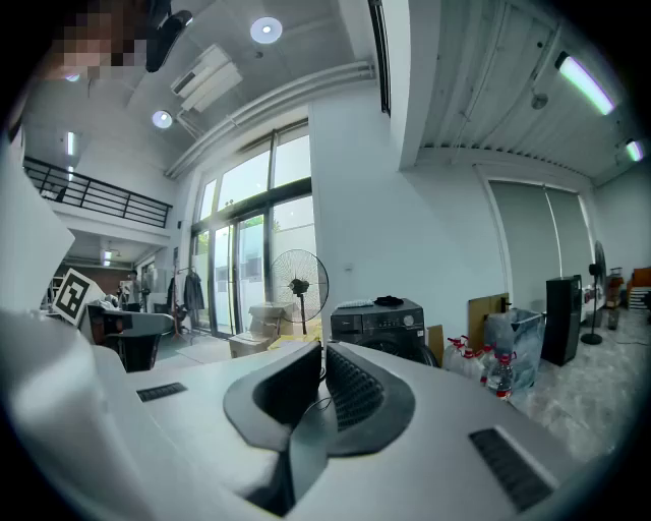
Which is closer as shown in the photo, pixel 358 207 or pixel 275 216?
pixel 358 207

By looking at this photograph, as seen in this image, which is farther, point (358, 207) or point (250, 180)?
point (250, 180)

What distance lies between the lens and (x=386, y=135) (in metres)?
1.701

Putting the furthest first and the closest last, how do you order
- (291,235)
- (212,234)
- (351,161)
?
1. (212,234)
2. (291,235)
3. (351,161)

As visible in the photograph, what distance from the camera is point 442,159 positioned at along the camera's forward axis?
1400 millimetres

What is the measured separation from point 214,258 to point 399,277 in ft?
11.424

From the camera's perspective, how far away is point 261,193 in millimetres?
2561

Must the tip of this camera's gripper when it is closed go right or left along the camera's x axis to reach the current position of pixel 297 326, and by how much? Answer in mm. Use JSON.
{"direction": "left", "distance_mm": 366}

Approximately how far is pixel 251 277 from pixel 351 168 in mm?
2332

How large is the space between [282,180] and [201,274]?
2.753 metres

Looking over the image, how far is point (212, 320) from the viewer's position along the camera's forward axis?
2.735 meters

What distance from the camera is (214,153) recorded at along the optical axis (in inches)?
112.10

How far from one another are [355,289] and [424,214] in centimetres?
117.6

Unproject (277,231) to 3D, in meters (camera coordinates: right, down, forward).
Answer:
(-0.808, -0.558, 2.476)

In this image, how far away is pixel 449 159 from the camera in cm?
137.5

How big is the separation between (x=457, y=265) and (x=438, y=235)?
386 mm

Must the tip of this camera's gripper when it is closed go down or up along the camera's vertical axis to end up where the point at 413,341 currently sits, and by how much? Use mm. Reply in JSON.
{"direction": "down", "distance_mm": 413}

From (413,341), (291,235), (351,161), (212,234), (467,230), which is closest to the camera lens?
(413,341)

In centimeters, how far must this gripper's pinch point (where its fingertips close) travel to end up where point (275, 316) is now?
182.6

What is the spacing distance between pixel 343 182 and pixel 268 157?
1.992 metres

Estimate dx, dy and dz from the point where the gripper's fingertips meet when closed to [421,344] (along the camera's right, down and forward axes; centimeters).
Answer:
(59.5, 43.5, 68.4)

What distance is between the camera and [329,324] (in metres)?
1.754

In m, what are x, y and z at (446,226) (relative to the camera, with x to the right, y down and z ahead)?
(1.357, -0.433, 1.446)

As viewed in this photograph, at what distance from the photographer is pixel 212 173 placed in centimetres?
329.8

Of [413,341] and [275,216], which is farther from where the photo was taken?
[275,216]

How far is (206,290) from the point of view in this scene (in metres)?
2.866

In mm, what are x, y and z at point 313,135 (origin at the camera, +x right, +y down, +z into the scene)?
(-187, -2070, 2037)
